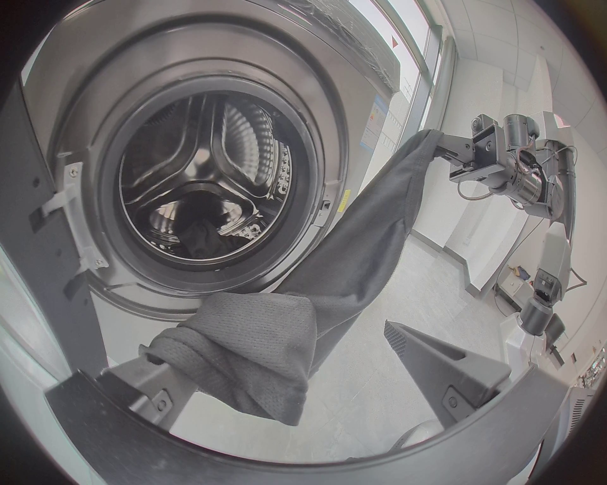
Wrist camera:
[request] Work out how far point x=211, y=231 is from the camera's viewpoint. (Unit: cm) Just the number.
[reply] 37.4
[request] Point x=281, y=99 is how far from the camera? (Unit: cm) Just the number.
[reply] 16.2
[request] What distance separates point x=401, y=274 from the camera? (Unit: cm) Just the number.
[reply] 108.9
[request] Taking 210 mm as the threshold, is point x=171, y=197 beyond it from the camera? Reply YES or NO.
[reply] YES
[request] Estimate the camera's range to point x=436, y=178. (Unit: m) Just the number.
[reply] 1.587
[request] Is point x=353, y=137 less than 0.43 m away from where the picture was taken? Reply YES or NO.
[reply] YES
